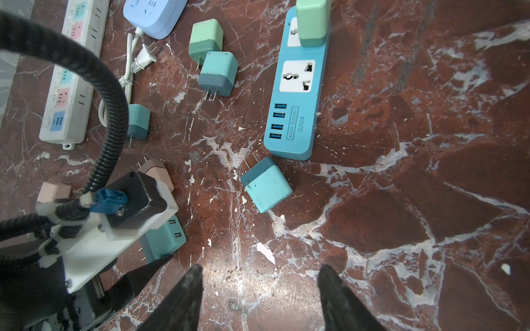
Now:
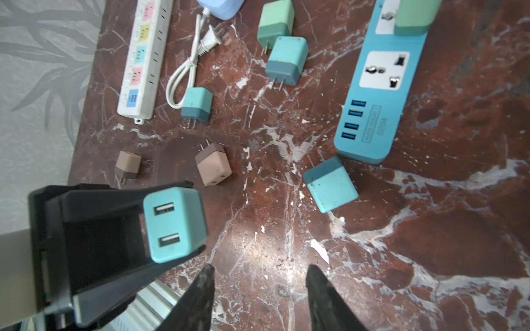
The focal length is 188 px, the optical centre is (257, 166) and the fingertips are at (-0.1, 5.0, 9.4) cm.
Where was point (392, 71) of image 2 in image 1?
[304, 77]
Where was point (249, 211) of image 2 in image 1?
[194, 226]
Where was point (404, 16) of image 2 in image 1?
[304, 30]
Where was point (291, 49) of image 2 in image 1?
[220, 62]
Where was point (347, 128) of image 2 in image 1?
[274, 129]
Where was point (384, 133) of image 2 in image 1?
[303, 129]
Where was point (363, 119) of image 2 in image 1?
[286, 119]
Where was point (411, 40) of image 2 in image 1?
[315, 51]
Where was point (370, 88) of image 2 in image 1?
[288, 92]
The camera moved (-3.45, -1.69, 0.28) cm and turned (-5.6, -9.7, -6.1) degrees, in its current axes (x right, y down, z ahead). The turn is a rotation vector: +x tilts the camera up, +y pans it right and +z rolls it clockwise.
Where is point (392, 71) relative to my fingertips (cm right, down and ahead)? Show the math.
Same point in image 1: (304, 77)
Lens distortion: small
Corrected for the turn = (304, 77) rotated by (5.6, 9.7, 6.1) degrees = (355, 54)
Disparity in x = 355 - 392 = -37 px
Pixels from centre = 355 - 257 = 98 px
Depth = (focal length × move right - pixels from centre × move ahead) / disparity = (188 × (-3.45) - 98 × 0.28) / (-37) = (-648.6 - 27.44) / (-37) = -676.04 / (-37) = 18.3 cm
Right of the camera ≈ 13.2 cm
Down from the camera ≈ -8.7 cm
From the fingertips = (right, down, depth) - fingertips = (13.2, -8.7, 18.3) - (-0.1, 5.0, 9.4) = (13.3, -13.7, 8.9) cm
Between the fingers? no
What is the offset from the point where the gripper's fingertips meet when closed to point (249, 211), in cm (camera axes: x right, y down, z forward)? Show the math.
Same point in image 1: (194, 226)
Lens distortion: small
Corrected for the turn = (194, 226) rotated by (5.6, 9.7, 6.1) degrees = (224, 199)
Disparity in x = 224 - 249 = -25 px
Pixels from centre = 224 - 257 = -33 px
Depth = (focal length × move right - pixels from centre × move ahead) / disparity = (188 × (-3.45) - (-33) × 0.28) / (-25) = (-648.6 - (-9.24)) / (-25) = -639.36 / (-25) = 25.6 cm
Right of the camera ≈ -1.2 cm
Down from the camera ≈ 5.8 cm
From the fingertips = (right, down, depth) - fingertips = (-1.2, 5.8, 25.6) - (-0.1, 5.0, 9.4) = (-1.1, 0.8, 16.2) cm
Between the fingers? no
